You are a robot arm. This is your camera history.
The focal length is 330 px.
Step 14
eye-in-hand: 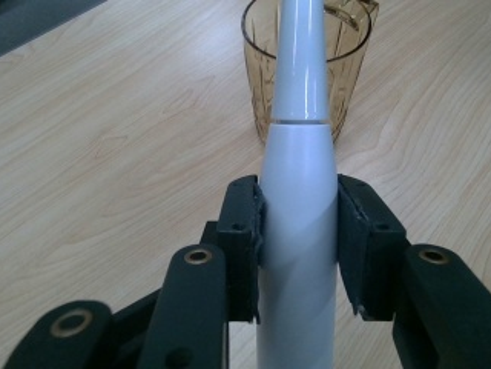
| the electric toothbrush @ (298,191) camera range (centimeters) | 8.9 |
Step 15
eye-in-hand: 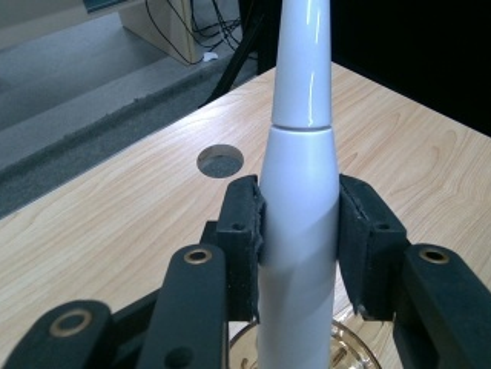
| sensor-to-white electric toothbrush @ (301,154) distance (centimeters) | 8.7 |
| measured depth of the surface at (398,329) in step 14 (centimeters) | 7.2 |
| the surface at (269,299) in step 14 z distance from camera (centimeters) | 9.6 |
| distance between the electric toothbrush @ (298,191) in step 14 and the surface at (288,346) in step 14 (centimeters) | 4.6 |
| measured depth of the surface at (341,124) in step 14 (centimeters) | 24.7 |
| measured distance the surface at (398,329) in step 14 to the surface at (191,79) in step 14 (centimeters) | 29.6 |
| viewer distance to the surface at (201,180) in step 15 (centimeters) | 34.0 |
